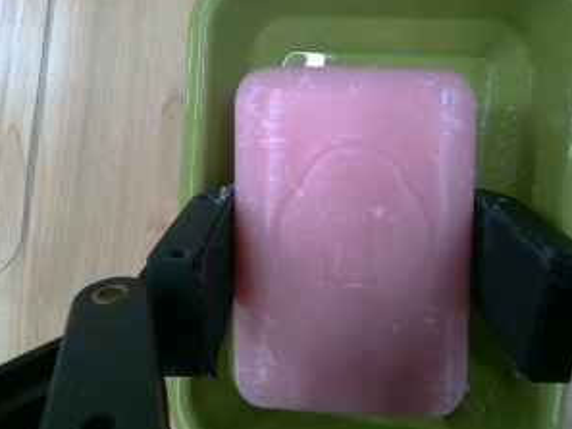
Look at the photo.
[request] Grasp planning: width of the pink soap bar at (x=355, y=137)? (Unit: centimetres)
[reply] That'd be about 4.5 cm.
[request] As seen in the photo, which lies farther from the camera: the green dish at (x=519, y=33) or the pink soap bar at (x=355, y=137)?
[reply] That would be the green dish.
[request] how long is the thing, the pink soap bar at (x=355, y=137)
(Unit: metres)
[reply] I make the pink soap bar at (x=355, y=137) about 0.065 m.
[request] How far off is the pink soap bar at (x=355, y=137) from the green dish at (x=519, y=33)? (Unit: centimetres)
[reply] Around 5.5 cm, point to point.
